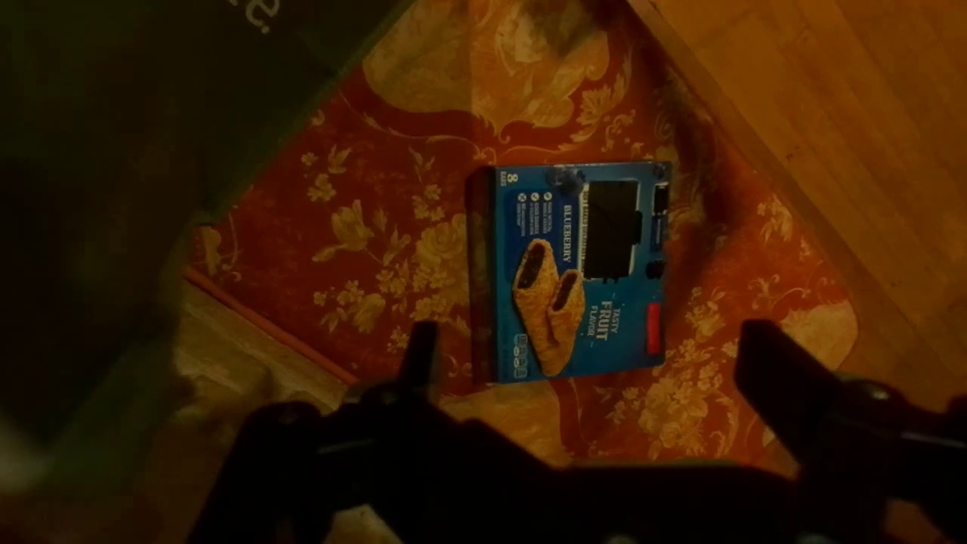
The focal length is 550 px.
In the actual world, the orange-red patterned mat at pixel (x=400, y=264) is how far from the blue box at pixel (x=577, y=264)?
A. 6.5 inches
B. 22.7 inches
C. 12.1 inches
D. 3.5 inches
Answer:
A
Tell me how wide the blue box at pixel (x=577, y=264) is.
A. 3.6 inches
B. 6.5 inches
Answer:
B
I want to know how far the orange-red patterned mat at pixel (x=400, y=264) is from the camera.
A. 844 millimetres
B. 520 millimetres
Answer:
B
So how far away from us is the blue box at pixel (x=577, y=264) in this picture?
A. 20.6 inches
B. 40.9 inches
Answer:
A
